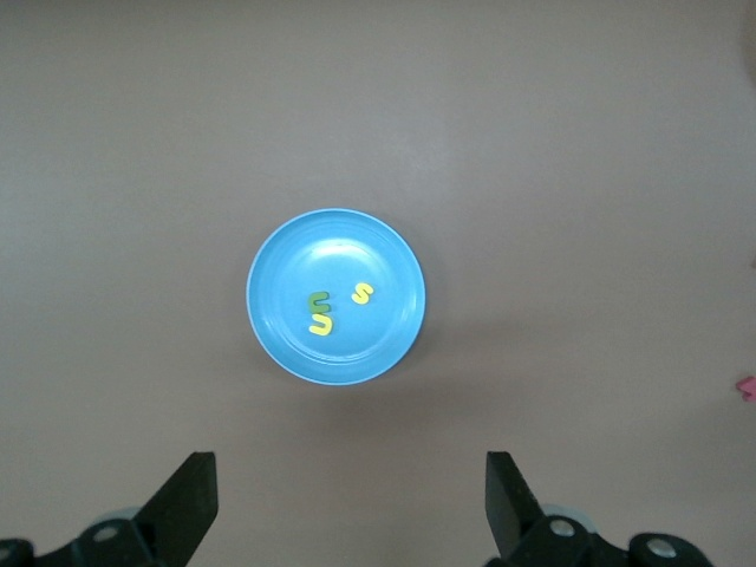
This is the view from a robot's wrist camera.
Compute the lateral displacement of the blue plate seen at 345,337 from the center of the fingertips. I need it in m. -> left by 0.032
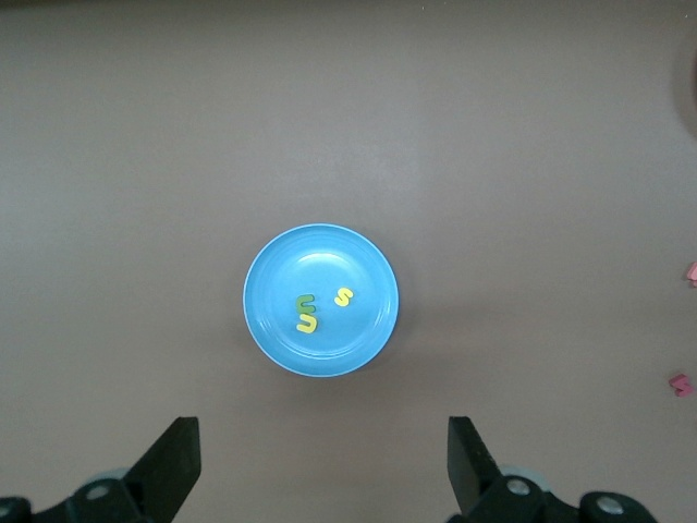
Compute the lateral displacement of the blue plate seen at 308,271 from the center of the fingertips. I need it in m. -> left by 0.047
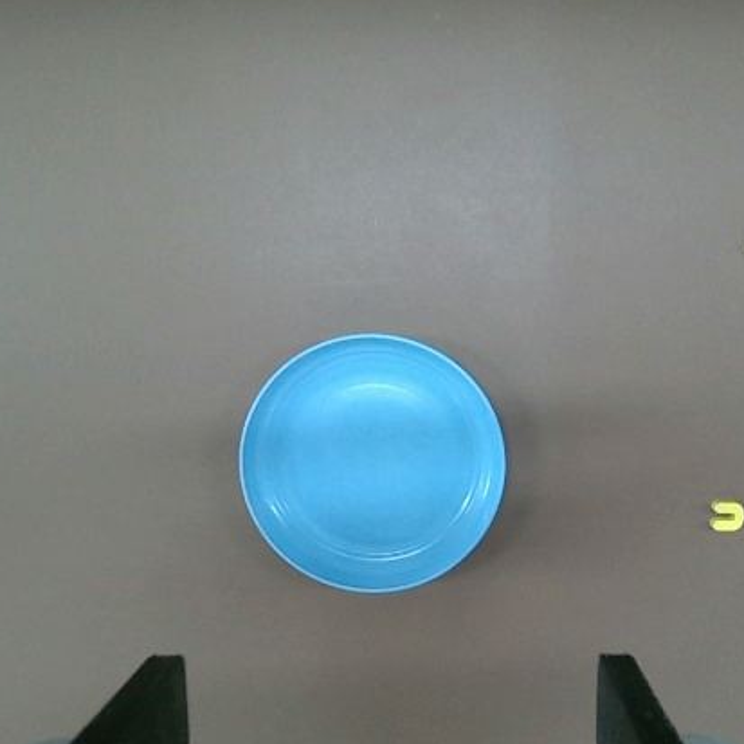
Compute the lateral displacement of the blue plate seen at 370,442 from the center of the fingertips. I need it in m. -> left by 0.042
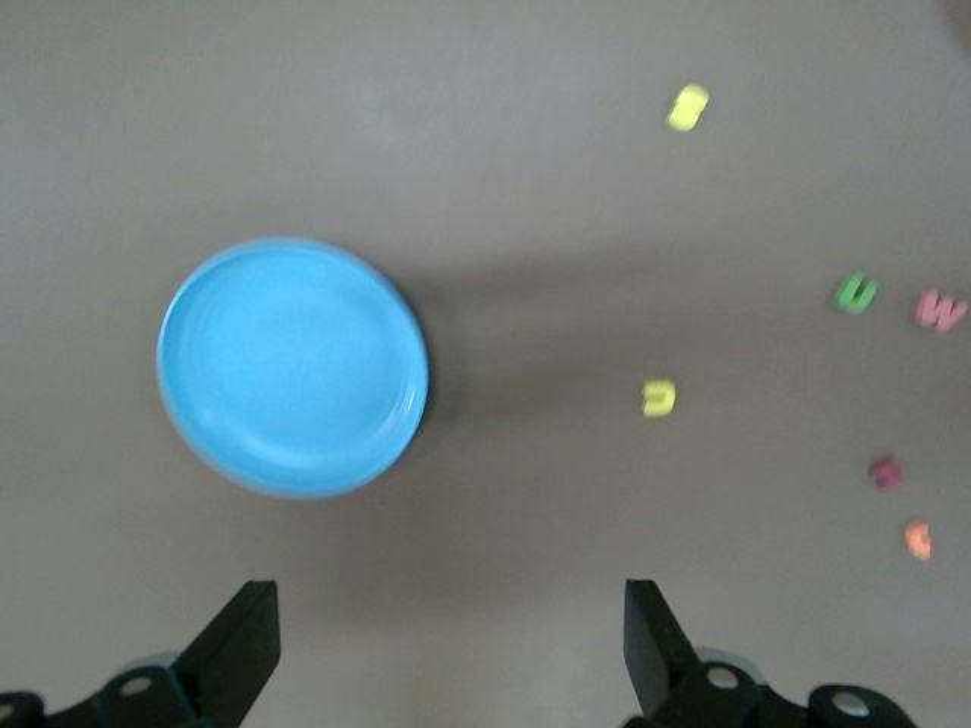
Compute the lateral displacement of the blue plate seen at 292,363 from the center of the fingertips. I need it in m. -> left by 0.143
